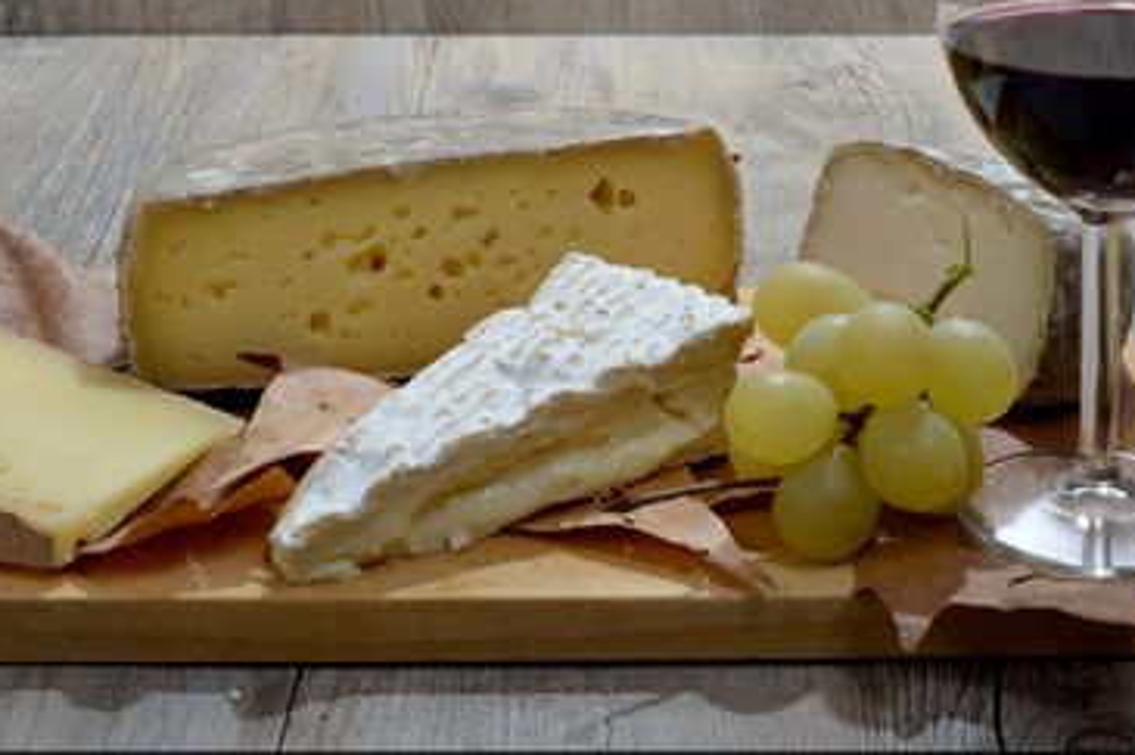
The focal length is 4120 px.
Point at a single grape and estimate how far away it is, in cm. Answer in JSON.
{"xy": [825, 507], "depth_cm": 96.5}
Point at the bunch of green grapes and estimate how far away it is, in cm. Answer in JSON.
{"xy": [862, 408], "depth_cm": 98.6}
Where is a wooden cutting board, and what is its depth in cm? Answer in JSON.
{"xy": [402, 601], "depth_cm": 95.5}
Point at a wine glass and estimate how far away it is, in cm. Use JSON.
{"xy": [1105, 94], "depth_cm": 92.9}
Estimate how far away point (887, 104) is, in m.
1.455
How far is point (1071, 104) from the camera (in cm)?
93.2
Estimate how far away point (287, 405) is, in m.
1.037
